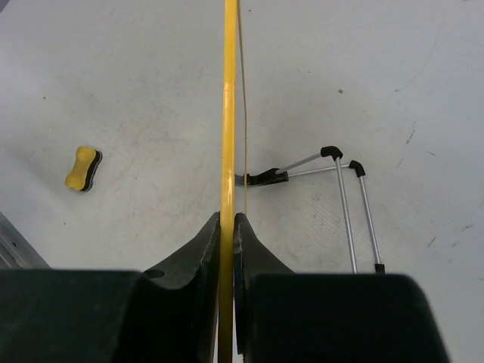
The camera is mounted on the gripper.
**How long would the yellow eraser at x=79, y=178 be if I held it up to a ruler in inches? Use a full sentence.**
The span of the yellow eraser at x=79, y=178 along its longest direction is 2.8 inches.

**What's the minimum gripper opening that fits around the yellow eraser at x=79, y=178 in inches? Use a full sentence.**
To fit around the yellow eraser at x=79, y=178, the fingers should spread 1.3 inches.

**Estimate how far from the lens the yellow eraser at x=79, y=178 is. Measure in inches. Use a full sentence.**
The z-distance from the camera to the yellow eraser at x=79, y=178 is 18.7 inches.

